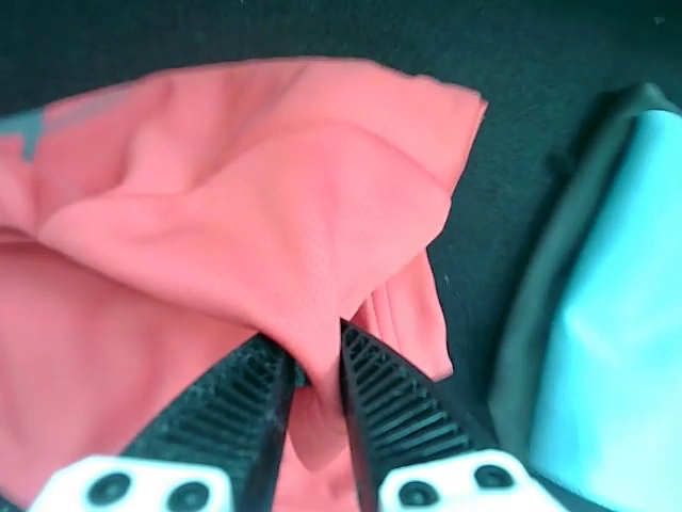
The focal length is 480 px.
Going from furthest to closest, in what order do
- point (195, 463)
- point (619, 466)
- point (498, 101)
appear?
point (498, 101) > point (619, 466) > point (195, 463)

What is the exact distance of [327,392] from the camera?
119 millimetres

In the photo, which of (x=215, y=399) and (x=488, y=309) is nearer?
(x=215, y=399)

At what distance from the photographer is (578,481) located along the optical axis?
16.9 centimetres

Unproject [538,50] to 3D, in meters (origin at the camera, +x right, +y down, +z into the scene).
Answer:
(0.085, -0.083, 0.203)

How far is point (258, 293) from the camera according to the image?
12.2cm

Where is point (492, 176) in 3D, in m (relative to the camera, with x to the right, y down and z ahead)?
(0.068, -0.031, 0.211)

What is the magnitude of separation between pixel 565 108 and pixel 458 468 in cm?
17.8

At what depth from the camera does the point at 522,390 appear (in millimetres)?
199

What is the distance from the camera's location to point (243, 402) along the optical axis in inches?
3.86

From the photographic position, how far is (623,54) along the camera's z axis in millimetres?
204

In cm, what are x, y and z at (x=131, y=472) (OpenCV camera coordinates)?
(-3.2, 3.5, 7.6)

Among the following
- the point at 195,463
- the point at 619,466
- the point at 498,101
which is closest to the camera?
the point at 195,463

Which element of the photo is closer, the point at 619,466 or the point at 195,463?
the point at 195,463

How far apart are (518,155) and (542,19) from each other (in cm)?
5.6

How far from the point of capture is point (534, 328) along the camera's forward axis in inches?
7.95

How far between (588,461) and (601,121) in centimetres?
13.6

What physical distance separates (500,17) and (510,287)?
0.376 feet

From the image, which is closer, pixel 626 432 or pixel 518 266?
pixel 626 432

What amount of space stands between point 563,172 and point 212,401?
17.9cm

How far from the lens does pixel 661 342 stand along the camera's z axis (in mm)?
182

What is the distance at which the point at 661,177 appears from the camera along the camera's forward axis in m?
0.184

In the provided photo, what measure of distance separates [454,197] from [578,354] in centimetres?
7.9
